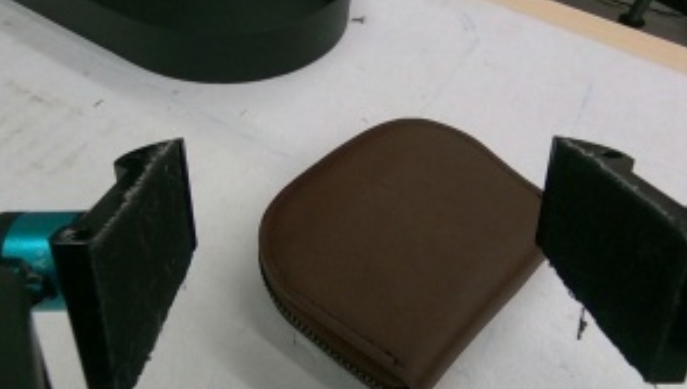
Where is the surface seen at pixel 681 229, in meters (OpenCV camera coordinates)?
(0.050, 0.005, 0.076)

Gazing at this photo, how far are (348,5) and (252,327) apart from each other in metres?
0.193

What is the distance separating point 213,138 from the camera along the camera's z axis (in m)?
0.238

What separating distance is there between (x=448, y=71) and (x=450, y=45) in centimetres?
2.6

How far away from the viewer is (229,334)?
176mm

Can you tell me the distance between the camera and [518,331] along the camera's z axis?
7.42 inches

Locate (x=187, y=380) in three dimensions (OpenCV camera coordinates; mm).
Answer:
(-52, 62, 165)

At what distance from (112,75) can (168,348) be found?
158 mm

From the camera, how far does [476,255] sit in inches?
6.93

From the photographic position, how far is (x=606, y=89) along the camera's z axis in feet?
0.966

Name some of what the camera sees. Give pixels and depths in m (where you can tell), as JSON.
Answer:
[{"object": "tray", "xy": [182, 29]}, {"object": "pouch", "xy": [401, 257], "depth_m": 0.172}]

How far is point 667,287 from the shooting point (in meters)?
0.078

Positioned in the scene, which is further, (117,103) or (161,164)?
(117,103)

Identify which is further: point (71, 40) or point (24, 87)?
point (71, 40)

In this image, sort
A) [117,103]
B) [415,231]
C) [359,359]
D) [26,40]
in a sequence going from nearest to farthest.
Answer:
[359,359] < [415,231] < [117,103] < [26,40]

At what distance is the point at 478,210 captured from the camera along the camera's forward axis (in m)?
0.189

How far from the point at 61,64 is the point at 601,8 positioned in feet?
5.792

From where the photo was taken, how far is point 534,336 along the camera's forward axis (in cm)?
18.8
